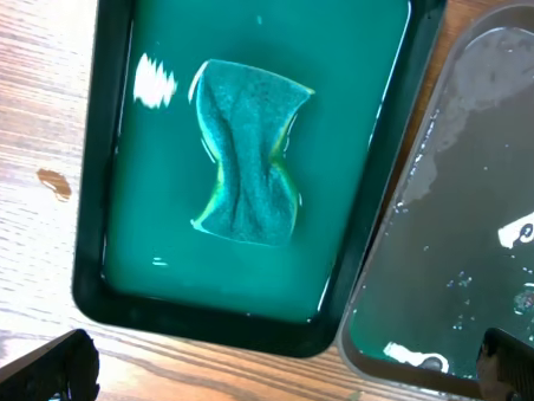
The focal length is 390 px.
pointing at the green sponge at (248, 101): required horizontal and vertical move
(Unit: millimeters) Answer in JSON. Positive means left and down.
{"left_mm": 24, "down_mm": -32}

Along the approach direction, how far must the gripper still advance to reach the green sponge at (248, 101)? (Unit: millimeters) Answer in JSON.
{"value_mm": 164}

